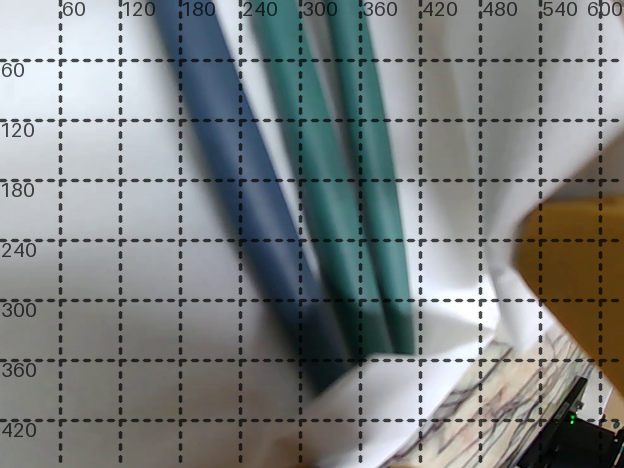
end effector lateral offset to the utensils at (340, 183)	Right 0.3 cm
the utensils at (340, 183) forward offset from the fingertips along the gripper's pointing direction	0.7 cm
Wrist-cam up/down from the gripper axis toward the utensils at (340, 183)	Up
